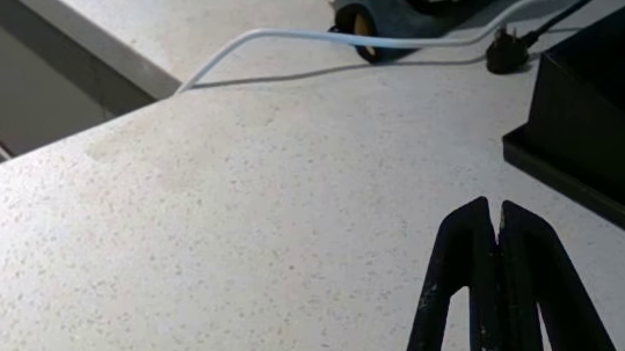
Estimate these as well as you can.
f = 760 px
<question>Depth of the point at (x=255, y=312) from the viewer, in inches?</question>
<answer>The point at (x=255, y=312) sits about 17.5 in away.</answer>
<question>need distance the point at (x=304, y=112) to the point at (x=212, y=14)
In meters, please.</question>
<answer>Just about 0.193 m.</answer>
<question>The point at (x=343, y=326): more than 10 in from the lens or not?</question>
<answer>yes</answer>
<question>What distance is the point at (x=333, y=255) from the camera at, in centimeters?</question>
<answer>The camera is 48.4 cm from the point at (x=333, y=255).</answer>
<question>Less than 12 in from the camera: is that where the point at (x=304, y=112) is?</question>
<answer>no</answer>
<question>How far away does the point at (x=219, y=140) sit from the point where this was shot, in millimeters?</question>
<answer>About 586 mm.</answer>
